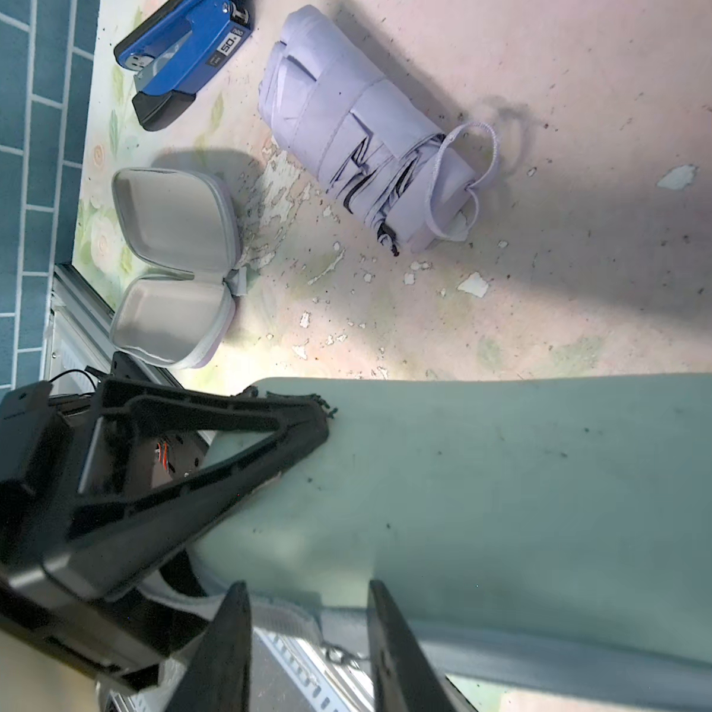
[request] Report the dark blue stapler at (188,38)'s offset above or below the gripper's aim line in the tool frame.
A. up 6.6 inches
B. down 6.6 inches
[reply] A. up 6.6 inches
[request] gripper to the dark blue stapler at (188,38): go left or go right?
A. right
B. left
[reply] B. left
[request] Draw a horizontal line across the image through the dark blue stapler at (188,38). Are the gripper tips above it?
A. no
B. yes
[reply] A. no
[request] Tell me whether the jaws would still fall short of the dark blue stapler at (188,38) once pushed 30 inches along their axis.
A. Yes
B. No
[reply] B. No
